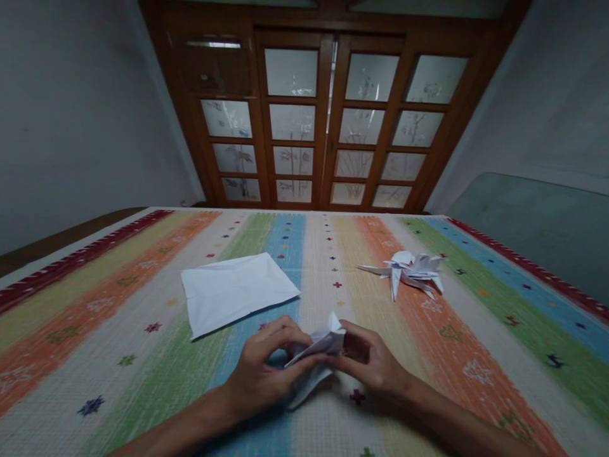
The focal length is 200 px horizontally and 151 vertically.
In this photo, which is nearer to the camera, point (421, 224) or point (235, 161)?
point (421, 224)

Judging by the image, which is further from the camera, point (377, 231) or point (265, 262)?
point (377, 231)

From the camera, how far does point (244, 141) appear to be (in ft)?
6.481

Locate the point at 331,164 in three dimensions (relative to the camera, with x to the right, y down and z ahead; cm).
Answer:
(29.5, -90.6, 209.4)

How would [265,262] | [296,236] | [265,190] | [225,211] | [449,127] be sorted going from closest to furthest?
[265,262]
[296,236]
[225,211]
[449,127]
[265,190]

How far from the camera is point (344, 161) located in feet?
6.786

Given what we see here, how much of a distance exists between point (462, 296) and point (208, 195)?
2.575 metres

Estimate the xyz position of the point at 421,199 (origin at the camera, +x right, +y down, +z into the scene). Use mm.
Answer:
(1387, -446, 2250)

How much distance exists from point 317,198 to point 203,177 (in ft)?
4.323

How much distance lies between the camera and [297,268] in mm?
518

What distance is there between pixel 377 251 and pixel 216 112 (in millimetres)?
2099

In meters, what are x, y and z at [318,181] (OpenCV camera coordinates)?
(0.160, -0.714, 2.242)

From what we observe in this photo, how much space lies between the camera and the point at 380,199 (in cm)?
234.9

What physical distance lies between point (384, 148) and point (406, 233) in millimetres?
1660

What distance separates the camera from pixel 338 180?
2232 millimetres

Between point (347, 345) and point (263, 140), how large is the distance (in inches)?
86.02

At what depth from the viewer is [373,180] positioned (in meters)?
2.204

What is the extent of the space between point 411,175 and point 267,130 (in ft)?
5.267

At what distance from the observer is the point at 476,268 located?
1.766 ft

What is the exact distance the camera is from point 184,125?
1.920 m

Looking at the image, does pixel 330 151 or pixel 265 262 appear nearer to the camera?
pixel 265 262

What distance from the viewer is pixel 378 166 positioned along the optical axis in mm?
2091

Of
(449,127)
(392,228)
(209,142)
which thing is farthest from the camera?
(209,142)
